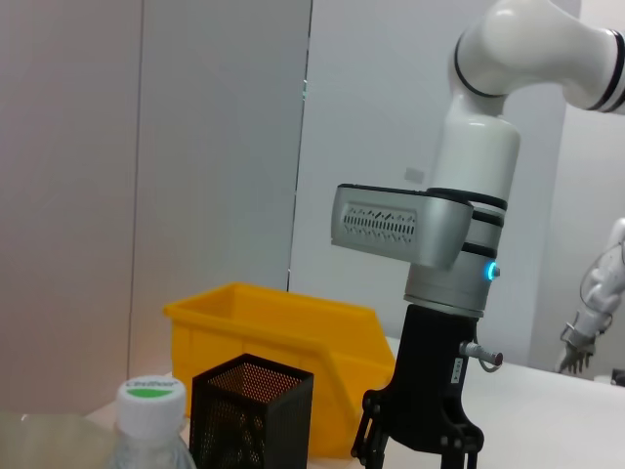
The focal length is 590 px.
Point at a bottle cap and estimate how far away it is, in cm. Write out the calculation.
Location: (150, 401)
Endpoints: (117, 407), (185, 407)
Apparent size = 185 − 117 = 68 px
Physical size ≈ 3.0 cm
Depth = focal length × physical size / apparent size = 590 × 3.0 / 68 = 26.0 cm
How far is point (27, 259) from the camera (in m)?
0.522
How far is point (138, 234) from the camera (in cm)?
64.9
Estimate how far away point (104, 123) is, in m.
0.580
